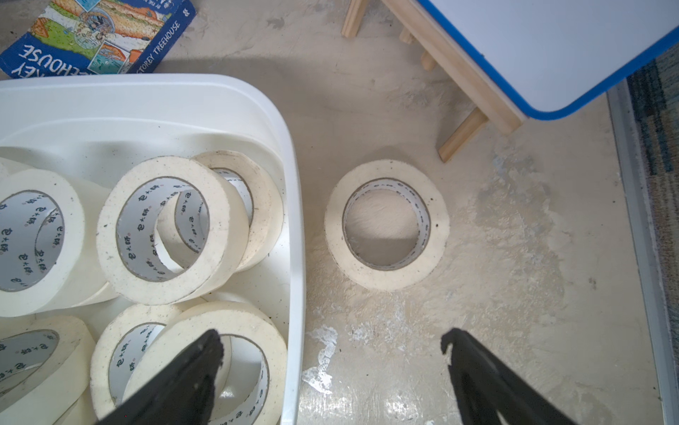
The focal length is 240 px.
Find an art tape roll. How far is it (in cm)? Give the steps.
Pixel: (385, 174)
Endpoints: (327, 242), (445, 207)
Span in the image = √((445 − 327)² + (242 − 207)²) = 123 px
Actual span ≈ 11.3 cm
Distance = focal length × actual span ÷ span in the image = 240 × 11.3 ÷ 123 = 22.0 cm
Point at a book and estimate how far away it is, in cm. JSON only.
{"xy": [86, 37], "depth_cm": 28.9}
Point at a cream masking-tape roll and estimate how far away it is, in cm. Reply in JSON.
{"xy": [64, 195], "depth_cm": 20.7}
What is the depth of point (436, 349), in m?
0.237
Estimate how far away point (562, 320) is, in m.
0.232
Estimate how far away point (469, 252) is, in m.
0.247
